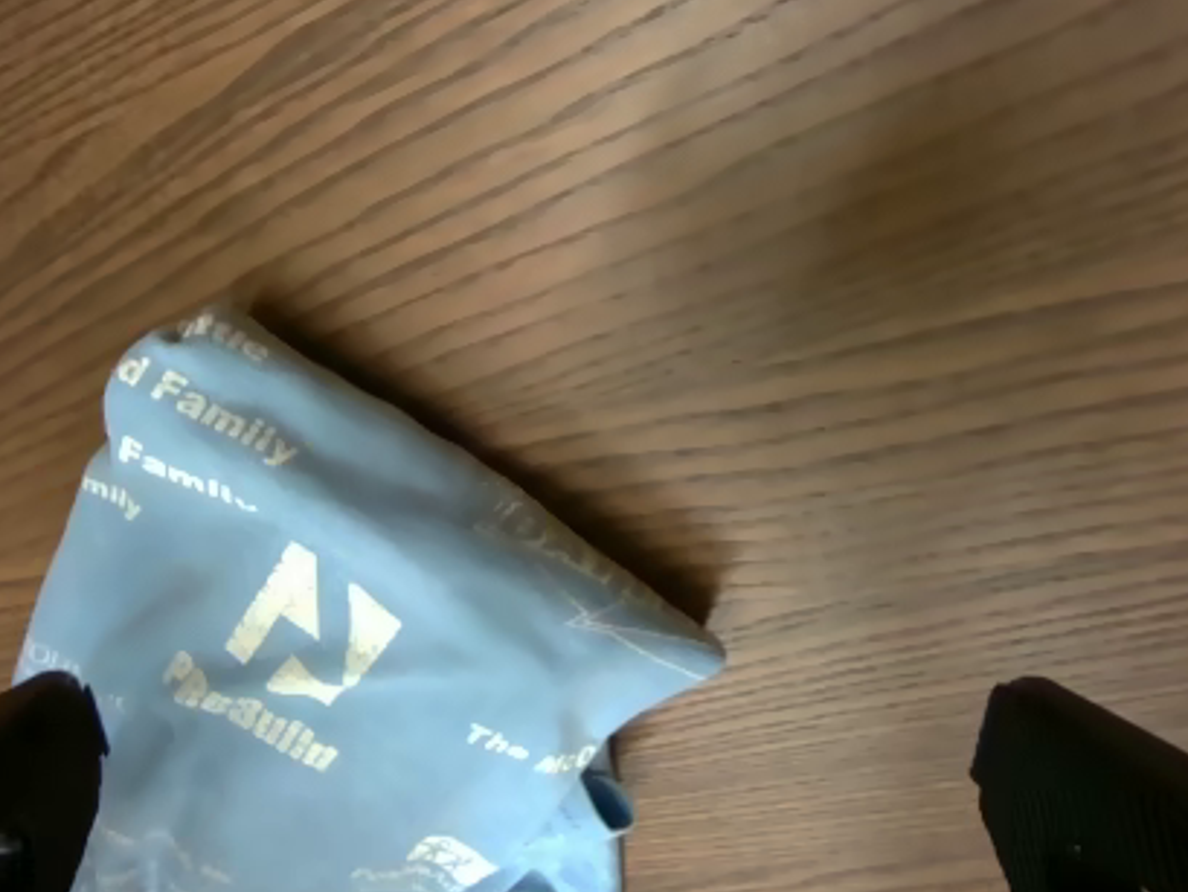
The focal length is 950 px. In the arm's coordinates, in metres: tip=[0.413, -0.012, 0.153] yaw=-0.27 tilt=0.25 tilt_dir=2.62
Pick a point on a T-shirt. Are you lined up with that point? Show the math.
T-shirt: pixel (344, 675)
Spot straight below the gripper: (695, 299)
Offset right in the image ≈ -0.083 m
Offset up in the image ≈ -0.098 m
Image right, in the arm's axes = (cos(yaw), sin(yaw)) = (cos(-0.27), sin(-0.27)) = (0.964, -0.267)
Image up, in the arm's axes = (-sin(yaw), cos(yaw)) = (0.267, 0.964)
Move = offset right × image right + offset up × image up = -0.083 × (0.964, -0.267) + (-0.098) × (0.267, 0.964) = (-0.106, -0.072) m
New position = tip + move = (0.413, -0.012) + (-0.106, -0.072) = (0.307, -0.084) m
Length of the move = √((-0.106)² + (-0.072)²) = 0.128 m
Lined up (within 0.02 m)? 0.128 ≥ 0.02, so no
